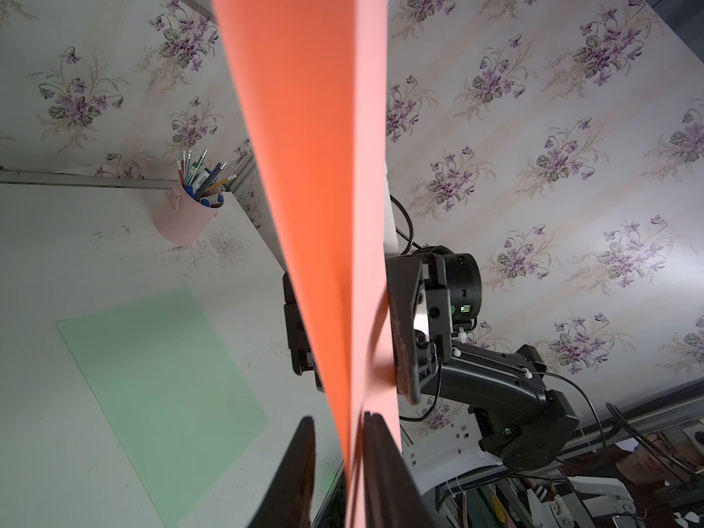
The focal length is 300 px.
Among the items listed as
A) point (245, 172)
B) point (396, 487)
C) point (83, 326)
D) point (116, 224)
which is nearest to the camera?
point (396, 487)

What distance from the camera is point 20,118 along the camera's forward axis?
1.406ft

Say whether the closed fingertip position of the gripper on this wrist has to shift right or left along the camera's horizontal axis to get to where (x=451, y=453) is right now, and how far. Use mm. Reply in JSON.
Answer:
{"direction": "right", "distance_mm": 166}

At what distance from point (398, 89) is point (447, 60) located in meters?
0.12

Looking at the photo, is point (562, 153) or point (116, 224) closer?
point (116, 224)

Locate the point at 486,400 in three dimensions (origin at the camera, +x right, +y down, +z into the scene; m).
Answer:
(0.151, 0.145, 0.342)

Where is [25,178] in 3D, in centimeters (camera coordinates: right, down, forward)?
(-54.1, -13.3, 46.9)

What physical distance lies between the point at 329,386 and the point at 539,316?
2.498 ft

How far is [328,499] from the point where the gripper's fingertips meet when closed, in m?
0.59

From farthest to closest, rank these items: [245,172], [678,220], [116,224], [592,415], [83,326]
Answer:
[245,172], [592,415], [678,220], [116,224], [83,326]

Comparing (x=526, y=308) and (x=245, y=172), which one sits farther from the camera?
(x=245, y=172)

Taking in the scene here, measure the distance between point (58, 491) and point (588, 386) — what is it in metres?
0.93

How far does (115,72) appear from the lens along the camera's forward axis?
47.2 cm

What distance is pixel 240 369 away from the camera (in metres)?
0.57

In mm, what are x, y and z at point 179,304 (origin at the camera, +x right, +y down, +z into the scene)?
(-326, 71, 548)

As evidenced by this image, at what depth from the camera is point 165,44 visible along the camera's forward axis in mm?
492

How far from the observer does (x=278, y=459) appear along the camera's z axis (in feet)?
1.74

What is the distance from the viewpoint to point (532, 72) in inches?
25.08

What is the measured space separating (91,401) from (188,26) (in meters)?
0.57

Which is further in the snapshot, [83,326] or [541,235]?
[541,235]

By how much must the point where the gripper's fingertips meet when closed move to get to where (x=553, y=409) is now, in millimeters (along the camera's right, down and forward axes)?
(238, 110, 260)

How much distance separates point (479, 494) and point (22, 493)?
1103mm

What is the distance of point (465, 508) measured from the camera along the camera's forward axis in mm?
846

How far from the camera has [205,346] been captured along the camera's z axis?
54.2 cm

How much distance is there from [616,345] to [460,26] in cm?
74.1

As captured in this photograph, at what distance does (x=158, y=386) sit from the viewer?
445 mm

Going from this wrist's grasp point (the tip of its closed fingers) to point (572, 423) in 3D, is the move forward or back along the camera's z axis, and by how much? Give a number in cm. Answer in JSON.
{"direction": "forward", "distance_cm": 25.7}
